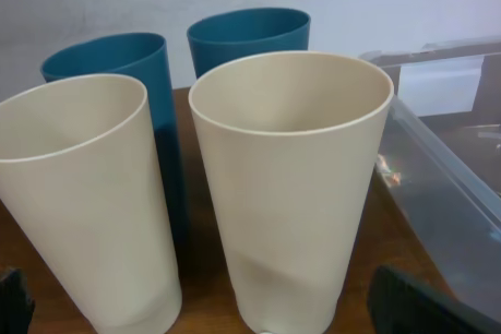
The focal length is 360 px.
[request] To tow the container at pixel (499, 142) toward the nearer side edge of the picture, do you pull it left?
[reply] no
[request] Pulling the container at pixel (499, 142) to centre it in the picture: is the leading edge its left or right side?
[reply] left
